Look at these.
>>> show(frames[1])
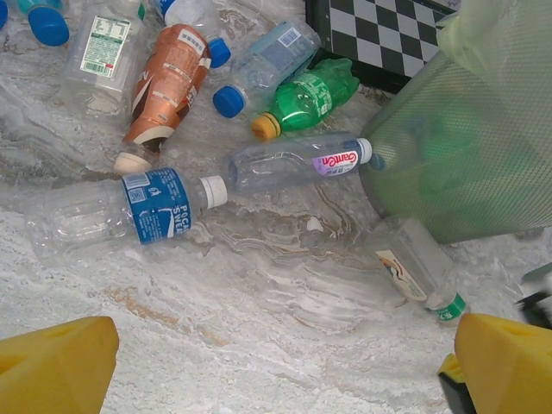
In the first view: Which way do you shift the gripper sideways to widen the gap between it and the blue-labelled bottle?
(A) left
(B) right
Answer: B
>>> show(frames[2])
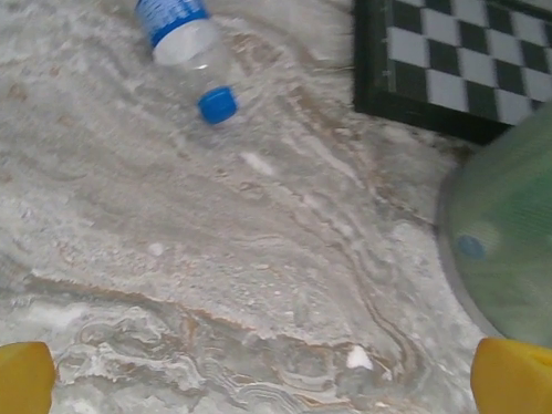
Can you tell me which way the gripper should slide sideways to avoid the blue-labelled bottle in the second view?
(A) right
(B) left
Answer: A
